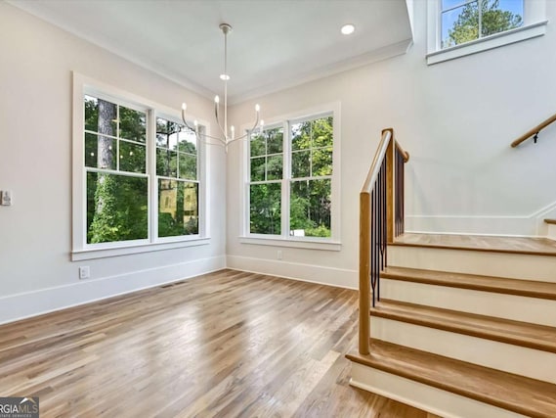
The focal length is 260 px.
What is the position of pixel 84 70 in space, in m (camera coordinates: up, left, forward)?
(1.55, 2.17, 3.06)

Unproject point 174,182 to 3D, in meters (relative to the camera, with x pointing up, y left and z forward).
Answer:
(0.40, 1.57, 4.07)

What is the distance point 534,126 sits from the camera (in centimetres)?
253

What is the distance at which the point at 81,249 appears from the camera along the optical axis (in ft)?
9.89

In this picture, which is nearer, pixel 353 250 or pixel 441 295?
pixel 441 295

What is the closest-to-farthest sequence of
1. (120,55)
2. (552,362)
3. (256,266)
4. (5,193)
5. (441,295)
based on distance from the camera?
1. (552,362)
2. (441,295)
3. (5,193)
4. (120,55)
5. (256,266)

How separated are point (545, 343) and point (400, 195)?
1.60m

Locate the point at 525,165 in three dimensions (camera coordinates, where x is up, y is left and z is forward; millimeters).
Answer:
(439, -2535, 2578)

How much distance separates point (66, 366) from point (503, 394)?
2505 millimetres

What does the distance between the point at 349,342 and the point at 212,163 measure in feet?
11.4

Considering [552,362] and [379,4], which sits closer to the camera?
[552,362]

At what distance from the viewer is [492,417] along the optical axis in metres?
1.14

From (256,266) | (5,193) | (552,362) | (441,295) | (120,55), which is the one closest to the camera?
(552,362)

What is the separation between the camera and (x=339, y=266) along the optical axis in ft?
11.7

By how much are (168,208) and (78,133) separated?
1406 millimetres

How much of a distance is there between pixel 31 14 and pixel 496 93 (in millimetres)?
4787

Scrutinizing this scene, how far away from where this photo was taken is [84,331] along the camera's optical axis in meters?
2.32

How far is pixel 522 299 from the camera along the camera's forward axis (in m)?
1.42

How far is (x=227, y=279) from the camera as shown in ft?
13.0

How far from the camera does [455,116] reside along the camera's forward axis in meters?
2.89

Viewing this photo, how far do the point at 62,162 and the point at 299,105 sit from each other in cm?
303

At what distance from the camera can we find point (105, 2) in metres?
2.62

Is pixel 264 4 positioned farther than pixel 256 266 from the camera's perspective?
No
